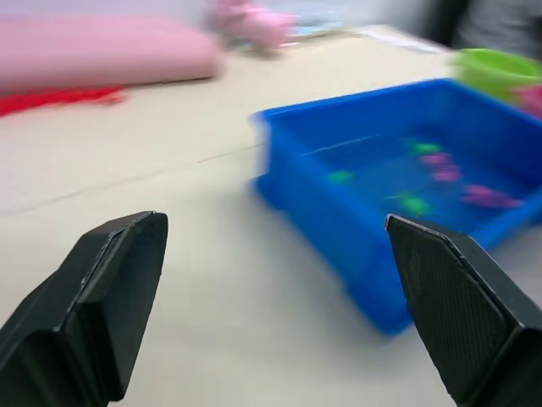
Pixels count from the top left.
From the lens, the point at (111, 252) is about 7 cm away.
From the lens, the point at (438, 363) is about 7 cm away.
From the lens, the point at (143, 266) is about 8 cm away.
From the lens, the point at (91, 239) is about 7 cm away.
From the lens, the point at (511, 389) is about 6 cm away.
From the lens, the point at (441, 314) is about 7 cm away.
